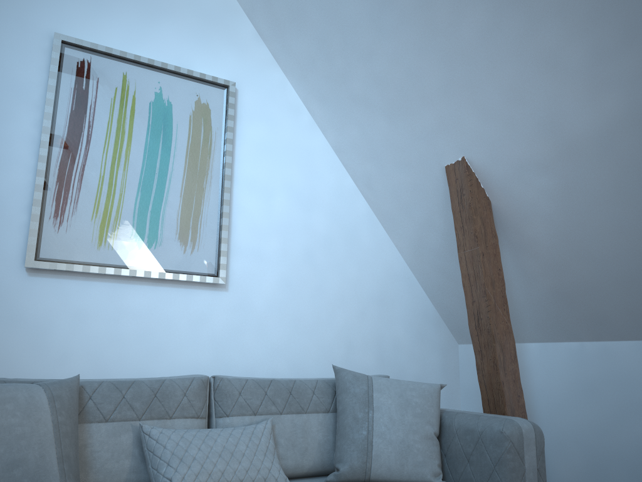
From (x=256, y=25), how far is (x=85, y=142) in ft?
4.27

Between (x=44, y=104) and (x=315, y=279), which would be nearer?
(x=44, y=104)

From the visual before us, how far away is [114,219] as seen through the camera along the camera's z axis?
109 inches

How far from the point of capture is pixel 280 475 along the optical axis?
2.07m

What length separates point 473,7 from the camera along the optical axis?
2383mm

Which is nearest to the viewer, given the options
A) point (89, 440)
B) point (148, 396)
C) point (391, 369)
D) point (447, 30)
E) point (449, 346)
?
point (89, 440)

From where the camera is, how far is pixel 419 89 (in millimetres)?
2827

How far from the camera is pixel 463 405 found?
373 cm

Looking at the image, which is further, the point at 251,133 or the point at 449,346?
the point at 449,346

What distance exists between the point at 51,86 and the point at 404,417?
2274mm

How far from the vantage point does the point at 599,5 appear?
2.05m

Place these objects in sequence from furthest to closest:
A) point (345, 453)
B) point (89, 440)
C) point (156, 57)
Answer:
point (156, 57)
point (345, 453)
point (89, 440)

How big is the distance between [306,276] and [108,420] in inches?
60.4

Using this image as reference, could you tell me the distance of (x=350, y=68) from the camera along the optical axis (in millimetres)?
3072

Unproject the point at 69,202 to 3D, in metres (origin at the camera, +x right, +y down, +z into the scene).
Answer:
(-1.21, -0.19, 2.67)

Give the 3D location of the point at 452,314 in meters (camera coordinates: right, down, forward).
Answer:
(0.87, 0.48, 3.69)

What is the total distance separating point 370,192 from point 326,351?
3.40ft

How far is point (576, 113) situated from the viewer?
2.34 meters

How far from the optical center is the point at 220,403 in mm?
2292

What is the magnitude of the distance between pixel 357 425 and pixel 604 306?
4.70 feet

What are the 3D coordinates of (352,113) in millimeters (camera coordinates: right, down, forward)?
(182, -749, 3264)

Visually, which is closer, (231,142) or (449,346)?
(231,142)

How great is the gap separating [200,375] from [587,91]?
1962 mm
